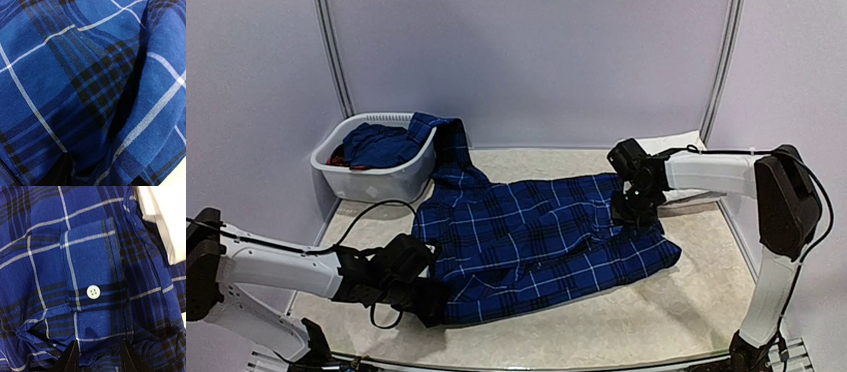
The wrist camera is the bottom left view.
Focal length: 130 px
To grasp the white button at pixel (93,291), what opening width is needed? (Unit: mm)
Around 13 millimetres across.
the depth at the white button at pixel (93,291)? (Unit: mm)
Approximately 123 millimetres.
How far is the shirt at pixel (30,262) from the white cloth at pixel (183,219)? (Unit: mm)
Around 137 millimetres, point to point.
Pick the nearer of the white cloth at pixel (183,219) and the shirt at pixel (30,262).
Should be the white cloth.
